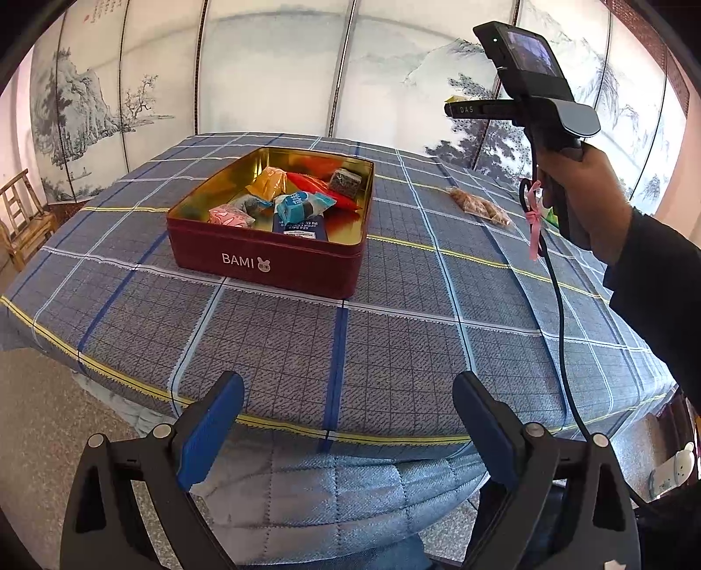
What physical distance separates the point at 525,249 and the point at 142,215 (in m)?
0.574

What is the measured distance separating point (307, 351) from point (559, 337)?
0.888 feet

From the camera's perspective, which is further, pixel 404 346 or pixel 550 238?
pixel 550 238

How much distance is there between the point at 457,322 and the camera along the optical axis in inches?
8.87

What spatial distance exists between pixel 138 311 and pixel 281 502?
18.8cm

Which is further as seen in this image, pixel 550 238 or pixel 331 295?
pixel 550 238

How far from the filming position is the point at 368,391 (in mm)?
169

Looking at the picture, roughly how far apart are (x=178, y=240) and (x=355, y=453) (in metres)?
0.221

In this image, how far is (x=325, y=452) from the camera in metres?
0.165

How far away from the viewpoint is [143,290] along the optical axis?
0.620ft

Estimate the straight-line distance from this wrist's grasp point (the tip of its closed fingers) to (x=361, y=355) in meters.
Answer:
0.057

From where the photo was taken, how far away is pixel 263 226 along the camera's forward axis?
0.276 m

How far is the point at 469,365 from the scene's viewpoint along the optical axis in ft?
0.636

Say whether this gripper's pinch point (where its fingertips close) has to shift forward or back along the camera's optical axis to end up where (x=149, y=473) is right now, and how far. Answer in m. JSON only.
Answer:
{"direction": "back", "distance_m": 0.087}

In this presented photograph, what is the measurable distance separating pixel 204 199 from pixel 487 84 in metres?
0.892

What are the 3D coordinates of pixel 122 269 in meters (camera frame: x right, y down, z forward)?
(-0.227, -0.028, 0.200)

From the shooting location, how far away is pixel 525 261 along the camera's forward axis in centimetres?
33.6

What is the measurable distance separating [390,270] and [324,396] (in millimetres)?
145

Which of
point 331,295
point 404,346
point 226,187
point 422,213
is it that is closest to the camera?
point 404,346

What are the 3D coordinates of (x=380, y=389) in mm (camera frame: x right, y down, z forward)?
(21, 60, 171)

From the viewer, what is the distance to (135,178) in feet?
1.171

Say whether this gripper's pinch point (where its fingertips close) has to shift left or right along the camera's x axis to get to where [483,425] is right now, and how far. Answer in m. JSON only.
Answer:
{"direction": "right", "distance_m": 0.047}

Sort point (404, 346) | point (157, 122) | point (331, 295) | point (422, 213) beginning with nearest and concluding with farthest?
point (404, 346)
point (331, 295)
point (422, 213)
point (157, 122)

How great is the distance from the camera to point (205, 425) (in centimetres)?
7.0

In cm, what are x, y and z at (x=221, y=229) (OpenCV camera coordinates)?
(-9.7, -5.2, 18.5)

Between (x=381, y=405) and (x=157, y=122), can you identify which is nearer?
(x=381, y=405)

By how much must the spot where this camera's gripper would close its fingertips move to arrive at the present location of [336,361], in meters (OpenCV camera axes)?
(-0.008, 0.008, 0.050)
